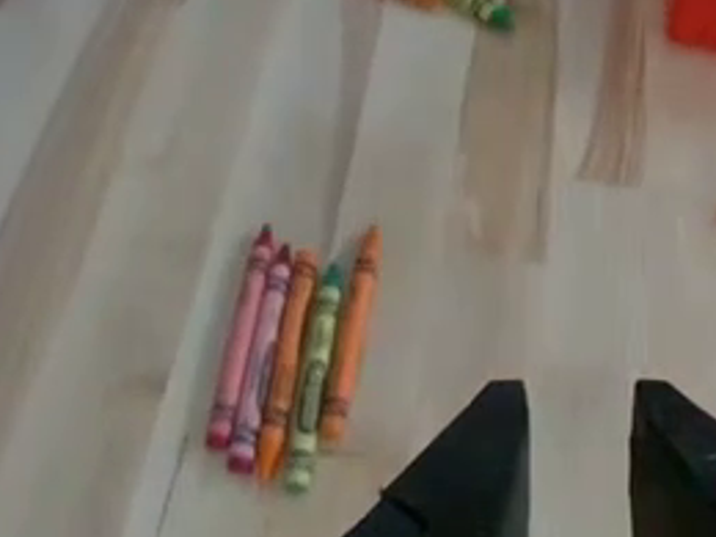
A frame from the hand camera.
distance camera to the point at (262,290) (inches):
13.5
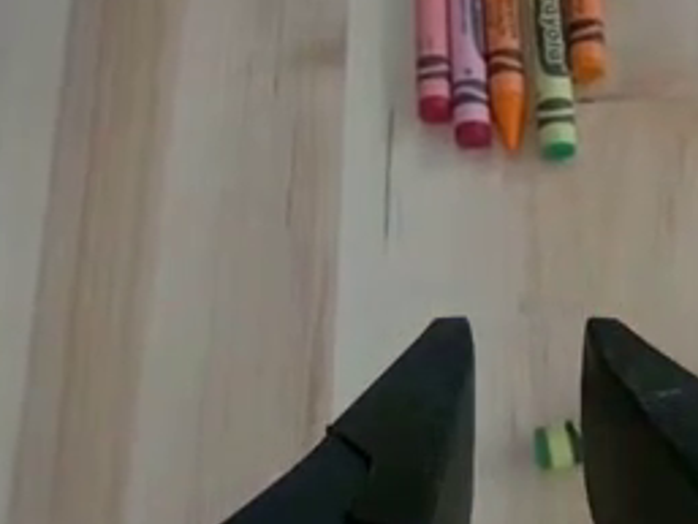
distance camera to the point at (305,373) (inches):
7.7
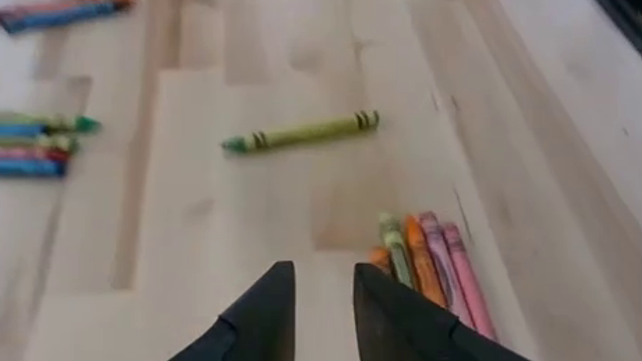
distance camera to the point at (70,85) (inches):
11.2
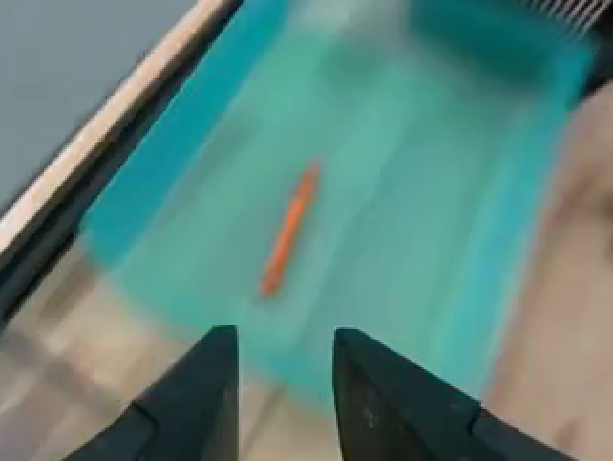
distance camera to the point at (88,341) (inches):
12.0
